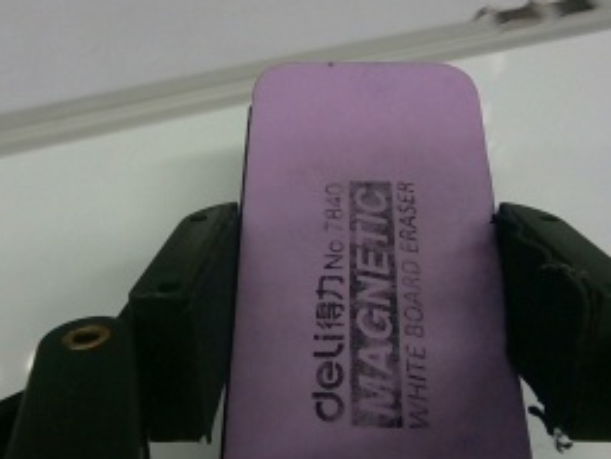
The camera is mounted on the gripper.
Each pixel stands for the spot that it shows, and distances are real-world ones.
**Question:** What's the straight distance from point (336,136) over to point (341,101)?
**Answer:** 0.9 centimetres

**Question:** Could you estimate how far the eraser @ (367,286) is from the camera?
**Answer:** 8.6 centimetres

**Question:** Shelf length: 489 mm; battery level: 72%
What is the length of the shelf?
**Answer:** 489 mm

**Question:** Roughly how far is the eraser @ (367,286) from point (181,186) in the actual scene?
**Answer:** 9.6 centimetres

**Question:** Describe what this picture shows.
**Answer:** A purple Deli magnetic whiteboard eraser sits between the dark jaws of a gripper, in front of a plain white surface.

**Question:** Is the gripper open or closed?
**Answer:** The gripper's jaws are apart, with an object between them.

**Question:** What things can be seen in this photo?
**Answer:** A purple whiteboard eraser, two dark gripper jaws, a white surface with a pale strip across it, and a small dark object at the top right.

